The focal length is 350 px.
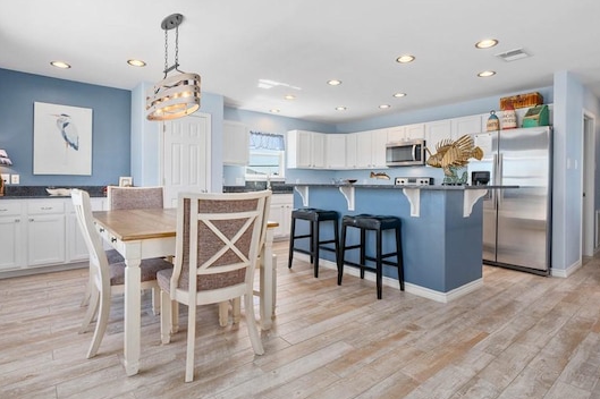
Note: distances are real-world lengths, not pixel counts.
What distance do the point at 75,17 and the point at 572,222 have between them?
538 cm

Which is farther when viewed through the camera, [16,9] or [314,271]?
[314,271]

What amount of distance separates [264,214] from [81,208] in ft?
3.57

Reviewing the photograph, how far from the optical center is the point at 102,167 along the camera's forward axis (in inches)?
186

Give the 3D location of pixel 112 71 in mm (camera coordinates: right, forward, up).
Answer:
(-2135, 3999, 1463)

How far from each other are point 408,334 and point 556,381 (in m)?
0.82

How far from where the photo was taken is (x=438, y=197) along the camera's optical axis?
121 inches

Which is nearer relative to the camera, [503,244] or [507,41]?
[507,41]

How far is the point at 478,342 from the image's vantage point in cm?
229

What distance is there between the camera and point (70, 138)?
14.7 ft

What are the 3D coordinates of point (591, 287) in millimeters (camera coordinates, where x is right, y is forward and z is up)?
(2917, 3495, -874)

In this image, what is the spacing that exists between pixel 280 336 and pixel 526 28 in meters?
3.00

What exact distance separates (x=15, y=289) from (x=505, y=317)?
4345mm

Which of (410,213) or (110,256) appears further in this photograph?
(410,213)

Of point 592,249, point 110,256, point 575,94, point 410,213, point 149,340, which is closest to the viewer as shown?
point 149,340

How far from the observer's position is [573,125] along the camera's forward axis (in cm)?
399

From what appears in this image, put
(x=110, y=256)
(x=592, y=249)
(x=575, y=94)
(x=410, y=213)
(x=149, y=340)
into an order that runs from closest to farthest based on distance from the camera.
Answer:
1. (x=149, y=340)
2. (x=110, y=256)
3. (x=410, y=213)
4. (x=575, y=94)
5. (x=592, y=249)

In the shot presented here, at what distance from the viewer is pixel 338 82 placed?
430 centimetres

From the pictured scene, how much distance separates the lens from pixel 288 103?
18.0 feet

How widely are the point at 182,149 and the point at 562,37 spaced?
14.1ft

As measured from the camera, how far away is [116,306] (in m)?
2.99

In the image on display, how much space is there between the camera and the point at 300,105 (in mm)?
5643

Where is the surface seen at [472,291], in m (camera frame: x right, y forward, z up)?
(1.63, 3.32, -0.87)
